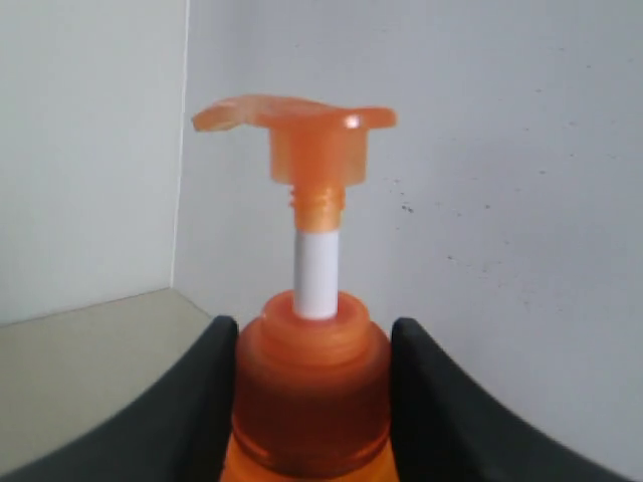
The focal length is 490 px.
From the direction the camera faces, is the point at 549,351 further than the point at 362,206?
No

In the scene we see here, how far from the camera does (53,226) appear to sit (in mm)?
828

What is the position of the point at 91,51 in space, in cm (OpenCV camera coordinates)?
(-35.3, -26.0, 77.2)

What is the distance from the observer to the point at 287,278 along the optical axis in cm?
75.7

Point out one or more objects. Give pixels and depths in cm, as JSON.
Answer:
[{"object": "white stem", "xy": [316, 276], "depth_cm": 9.9}]

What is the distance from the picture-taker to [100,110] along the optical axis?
0.81 meters

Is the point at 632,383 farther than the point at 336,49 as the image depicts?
No

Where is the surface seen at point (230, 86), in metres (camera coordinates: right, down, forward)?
(-0.143, -0.212, 0.790)

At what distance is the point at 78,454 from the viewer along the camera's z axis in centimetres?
6.4

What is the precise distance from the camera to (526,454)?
0.07 metres

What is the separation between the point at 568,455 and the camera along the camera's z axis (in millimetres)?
66

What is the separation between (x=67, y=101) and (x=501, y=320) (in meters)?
0.70

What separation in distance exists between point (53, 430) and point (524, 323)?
58.4 centimetres

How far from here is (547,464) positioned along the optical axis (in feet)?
0.21

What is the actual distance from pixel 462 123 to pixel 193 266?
61.4 centimetres

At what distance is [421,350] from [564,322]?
17.41 inches

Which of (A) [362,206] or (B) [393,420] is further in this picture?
(A) [362,206]

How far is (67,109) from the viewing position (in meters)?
0.78
